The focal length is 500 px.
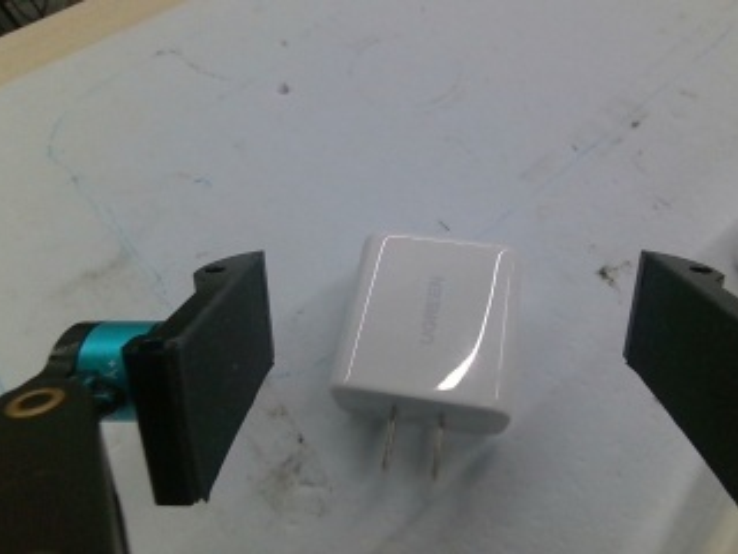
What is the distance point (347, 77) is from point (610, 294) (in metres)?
0.142

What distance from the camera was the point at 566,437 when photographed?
0.136 meters

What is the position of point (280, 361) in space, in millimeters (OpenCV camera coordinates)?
(-27, 26, 156)

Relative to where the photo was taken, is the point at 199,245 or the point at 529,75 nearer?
the point at 199,245

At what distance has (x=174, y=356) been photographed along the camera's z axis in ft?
0.230

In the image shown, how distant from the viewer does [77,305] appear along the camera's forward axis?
0.173 m

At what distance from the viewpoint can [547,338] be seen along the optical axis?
5.96 inches

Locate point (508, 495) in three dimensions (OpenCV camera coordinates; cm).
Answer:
(3.7, 5.8, 13.1)

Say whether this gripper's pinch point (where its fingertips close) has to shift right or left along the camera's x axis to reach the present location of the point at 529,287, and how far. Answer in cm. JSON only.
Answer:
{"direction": "right", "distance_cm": 3.4}

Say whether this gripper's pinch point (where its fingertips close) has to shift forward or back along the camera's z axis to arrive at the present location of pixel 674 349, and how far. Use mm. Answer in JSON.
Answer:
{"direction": "back", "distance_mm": 24}

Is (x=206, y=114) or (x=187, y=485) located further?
(x=206, y=114)

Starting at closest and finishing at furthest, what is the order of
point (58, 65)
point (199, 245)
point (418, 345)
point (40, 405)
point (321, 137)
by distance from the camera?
point (40, 405) < point (418, 345) < point (199, 245) < point (321, 137) < point (58, 65)

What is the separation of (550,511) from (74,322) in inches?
6.17

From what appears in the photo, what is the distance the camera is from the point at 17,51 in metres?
0.265

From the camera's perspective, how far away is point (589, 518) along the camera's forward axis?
126mm

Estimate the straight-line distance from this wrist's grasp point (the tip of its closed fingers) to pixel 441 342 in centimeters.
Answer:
1.6

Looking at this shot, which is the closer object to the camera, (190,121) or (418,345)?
(418,345)

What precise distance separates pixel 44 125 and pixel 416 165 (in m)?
0.159

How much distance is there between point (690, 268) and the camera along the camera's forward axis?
91mm

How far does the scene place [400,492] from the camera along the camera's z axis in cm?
13.4

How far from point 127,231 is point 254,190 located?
47 millimetres

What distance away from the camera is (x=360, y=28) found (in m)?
0.235

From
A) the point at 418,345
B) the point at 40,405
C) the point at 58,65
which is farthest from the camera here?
the point at 58,65

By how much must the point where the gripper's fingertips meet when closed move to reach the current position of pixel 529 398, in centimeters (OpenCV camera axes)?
(2.8, 2.9, 3.1)

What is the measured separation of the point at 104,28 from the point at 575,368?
26.6 centimetres

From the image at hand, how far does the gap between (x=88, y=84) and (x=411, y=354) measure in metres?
0.202

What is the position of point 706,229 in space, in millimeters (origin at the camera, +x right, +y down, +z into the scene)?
(118, -17, 165)
